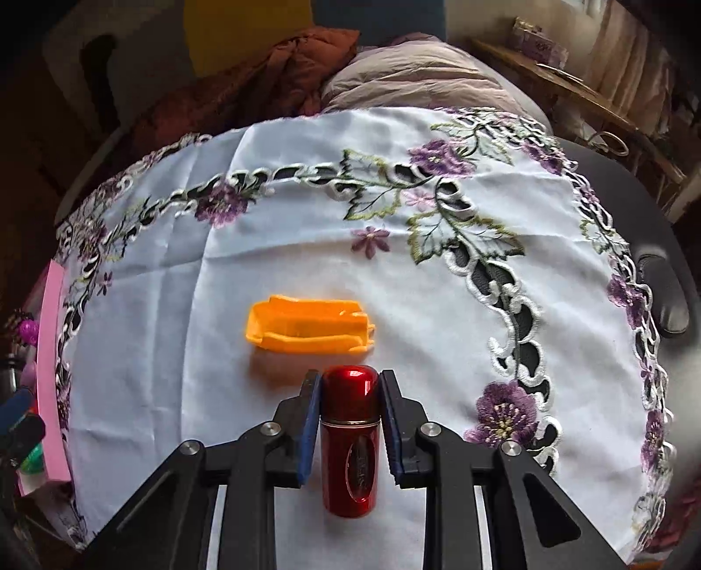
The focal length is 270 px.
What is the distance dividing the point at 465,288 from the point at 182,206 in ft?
0.88

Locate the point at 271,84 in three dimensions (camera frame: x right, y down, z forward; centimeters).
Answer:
(-15.0, -43.0, 37.3)

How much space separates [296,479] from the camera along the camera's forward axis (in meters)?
0.06

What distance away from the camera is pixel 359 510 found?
9.3 cm

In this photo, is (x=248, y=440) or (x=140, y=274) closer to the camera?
(x=248, y=440)

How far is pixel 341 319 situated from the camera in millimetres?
154

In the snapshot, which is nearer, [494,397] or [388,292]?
[494,397]

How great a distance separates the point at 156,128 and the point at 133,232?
43.8 centimetres

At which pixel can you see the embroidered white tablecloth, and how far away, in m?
(175, 308), 0.177 m

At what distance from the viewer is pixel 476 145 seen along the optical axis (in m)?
0.23

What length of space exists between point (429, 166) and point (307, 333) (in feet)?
0.60

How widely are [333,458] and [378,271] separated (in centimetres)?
12.0

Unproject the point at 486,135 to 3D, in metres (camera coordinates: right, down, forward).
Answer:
(0.159, -0.199, 0.237)

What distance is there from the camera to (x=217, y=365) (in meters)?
0.16

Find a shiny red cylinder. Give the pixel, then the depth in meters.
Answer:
(350,439), 0.099 meters

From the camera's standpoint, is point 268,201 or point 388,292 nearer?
point 388,292

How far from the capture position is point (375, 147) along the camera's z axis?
232 mm

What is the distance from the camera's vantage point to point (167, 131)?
0.39 m

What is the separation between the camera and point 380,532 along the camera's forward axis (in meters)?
0.11
